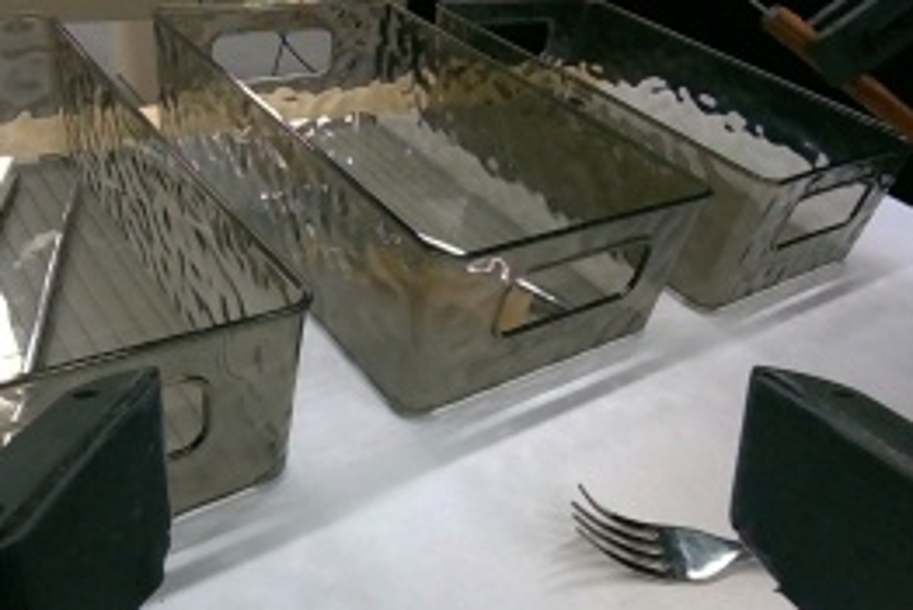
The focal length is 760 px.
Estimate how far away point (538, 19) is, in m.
0.558
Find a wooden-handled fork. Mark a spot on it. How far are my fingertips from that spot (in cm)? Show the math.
Where the fingertips would meet: at (457, 406), depth ≈ 11.4 cm
Wooden-handled fork: at (653, 549), depth ≈ 26.4 cm
Forward = object depth − fingertip depth = 26.4 − 11.4 = 15.0 cm
Right of the fingertips ≈ 8.1 cm
Down from the fingertips ≈ 6.0 cm
Distance = √(forward² + right² + down²) = √(15.0² + 8.1² + 6.0²) = 18.1 cm
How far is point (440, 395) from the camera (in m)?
0.298
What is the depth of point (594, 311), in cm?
32.7
